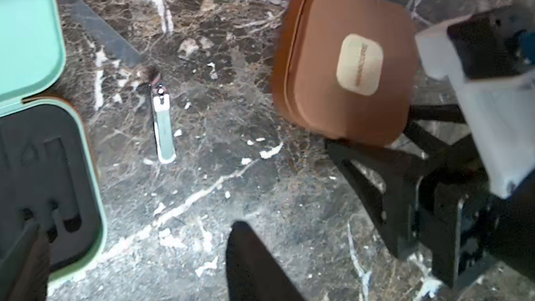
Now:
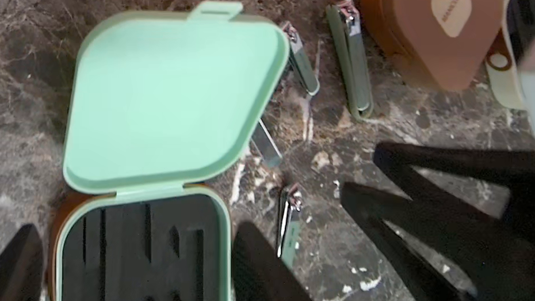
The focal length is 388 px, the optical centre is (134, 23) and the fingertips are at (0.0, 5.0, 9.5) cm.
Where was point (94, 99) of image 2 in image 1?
out of view
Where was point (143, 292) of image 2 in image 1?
[13, 205]
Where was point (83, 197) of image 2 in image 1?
out of view
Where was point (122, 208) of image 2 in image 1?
out of view
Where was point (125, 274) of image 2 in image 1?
out of view
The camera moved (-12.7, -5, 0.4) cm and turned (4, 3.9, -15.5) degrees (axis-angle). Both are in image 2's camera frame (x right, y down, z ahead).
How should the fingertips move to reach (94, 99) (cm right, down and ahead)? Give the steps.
Match in image 1: out of view, so can't triangulate
Depth ≈ 17.7 cm
Right of the camera ≈ -1.8 cm
Down from the camera ≈ 3.2 cm
Offset = (right, down, depth) − fingertips = (-1.8, 3.2, 17.7) − (0.0, 5.0, 9.5) = (-1.8, -1.8, 8.2) cm
Would the fingertips close on that exact spot? no
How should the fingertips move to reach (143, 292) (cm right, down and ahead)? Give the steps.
Match in image 1: (13, 205)
Lens distortion: small
Corrected for the turn = (13, 205) rotated by (-4, -3.9, 15.5) degrees = (-72, 199)
Parallax in x = -72 − 143 = -215 px
Pixels from centre = -72 − 134 = -206 px
Depth = (focal length × move right − pixels from centre × move ahead) / parallax = (388 × (-12.7) − (-206) × 0.4) / (-215) = (-4927.6 − (-82.4)) / (-215) = -4845.2 / (-215) = 22.5 cm
Right of the camera ≈ 0.5 cm
Down from the camera ≈ 14.6 cm
Offset = (right, down, depth) − fingertips = (0.5, 14.6, 22.5) − (0.0, 5.0, 9.5) = (0.5, 9.6, 13.0) cm
Would the fingertips close on that exact spot? no
